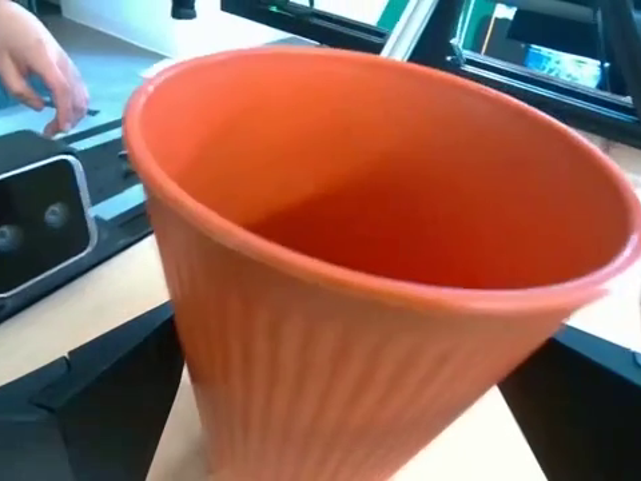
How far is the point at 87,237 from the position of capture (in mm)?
159

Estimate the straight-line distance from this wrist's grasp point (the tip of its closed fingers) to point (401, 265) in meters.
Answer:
0.02

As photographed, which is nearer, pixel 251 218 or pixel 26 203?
pixel 251 218

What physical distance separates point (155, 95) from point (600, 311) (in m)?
0.22

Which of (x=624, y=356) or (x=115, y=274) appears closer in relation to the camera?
(x=624, y=356)

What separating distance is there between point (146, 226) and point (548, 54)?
2.102 ft

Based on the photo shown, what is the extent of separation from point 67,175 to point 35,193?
0.01 m

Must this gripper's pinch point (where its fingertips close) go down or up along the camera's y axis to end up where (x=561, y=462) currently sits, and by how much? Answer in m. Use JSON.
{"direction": "down", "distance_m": 0.022}

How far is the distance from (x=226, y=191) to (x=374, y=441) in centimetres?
5.5

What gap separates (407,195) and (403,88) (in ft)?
0.08

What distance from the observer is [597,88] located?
438 mm

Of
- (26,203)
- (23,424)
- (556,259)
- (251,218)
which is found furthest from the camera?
(26,203)

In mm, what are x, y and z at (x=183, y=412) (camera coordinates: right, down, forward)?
(-43, 53, 132)

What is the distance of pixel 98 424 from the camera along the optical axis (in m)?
0.07

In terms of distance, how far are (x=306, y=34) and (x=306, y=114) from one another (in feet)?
1.50

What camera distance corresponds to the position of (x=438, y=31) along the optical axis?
0.43 meters

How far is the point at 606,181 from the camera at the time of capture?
0.07m

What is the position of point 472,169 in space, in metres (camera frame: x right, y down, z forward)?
(0.031, -0.015, 0.092)

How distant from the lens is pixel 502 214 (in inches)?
3.48

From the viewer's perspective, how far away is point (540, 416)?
0.286 feet

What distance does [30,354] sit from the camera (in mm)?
137

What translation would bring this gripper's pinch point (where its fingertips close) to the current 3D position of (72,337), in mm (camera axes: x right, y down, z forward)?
(-91, 14, 35)

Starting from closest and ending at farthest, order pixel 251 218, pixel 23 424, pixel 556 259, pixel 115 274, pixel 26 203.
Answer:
pixel 23 424
pixel 556 259
pixel 251 218
pixel 26 203
pixel 115 274

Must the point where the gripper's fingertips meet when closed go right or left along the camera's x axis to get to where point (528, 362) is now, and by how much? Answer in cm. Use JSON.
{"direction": "right", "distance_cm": 3.6}

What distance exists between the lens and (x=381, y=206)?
0.11m

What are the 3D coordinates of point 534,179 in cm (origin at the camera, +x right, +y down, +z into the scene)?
(3.9, -1.1, 8.2)

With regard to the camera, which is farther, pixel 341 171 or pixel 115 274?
pixel 115 274
